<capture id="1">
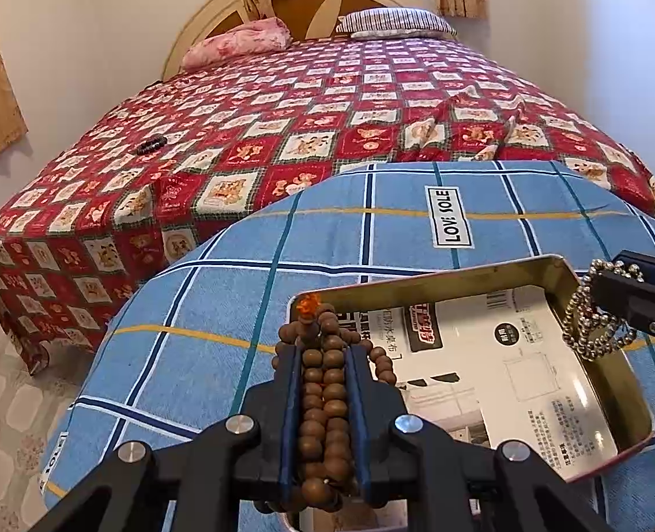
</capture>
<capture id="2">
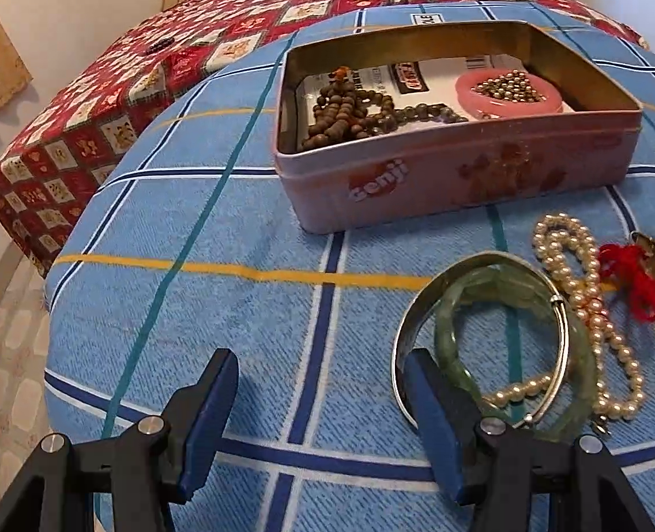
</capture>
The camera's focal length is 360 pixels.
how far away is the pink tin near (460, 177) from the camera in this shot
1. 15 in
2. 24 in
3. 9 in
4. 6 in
4. 6 in
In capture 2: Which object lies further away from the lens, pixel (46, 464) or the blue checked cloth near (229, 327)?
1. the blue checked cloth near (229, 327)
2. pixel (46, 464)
1. the blue checked cloth near (229, 327)
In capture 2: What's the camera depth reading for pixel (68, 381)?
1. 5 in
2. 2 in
1. 5 in
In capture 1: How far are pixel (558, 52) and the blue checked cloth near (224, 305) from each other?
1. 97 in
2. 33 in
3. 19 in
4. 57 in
1. 97 in
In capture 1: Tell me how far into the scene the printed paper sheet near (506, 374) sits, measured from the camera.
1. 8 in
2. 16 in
1. 8 in
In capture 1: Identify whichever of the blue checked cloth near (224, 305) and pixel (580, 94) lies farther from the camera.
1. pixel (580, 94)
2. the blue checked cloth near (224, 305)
1. pixel (580, 94)
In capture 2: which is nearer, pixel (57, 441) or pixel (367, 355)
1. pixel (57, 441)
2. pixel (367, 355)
1. pixel (57, 441)
